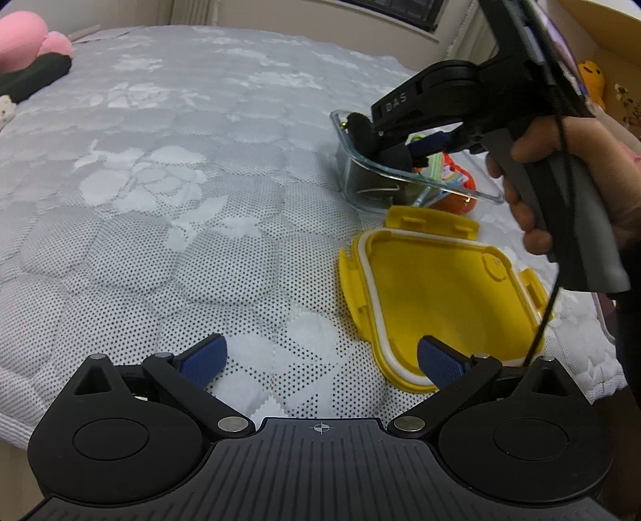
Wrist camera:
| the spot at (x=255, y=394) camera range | 14.8 centimeters. |
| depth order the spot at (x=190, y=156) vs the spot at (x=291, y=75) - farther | The spot at (x=291, y=75). |
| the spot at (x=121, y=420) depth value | 5.2 centimeters. |
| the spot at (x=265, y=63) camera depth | 56.9 centimeters. |
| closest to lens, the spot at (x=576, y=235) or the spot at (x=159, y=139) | The spot at (x=576, y=235). |
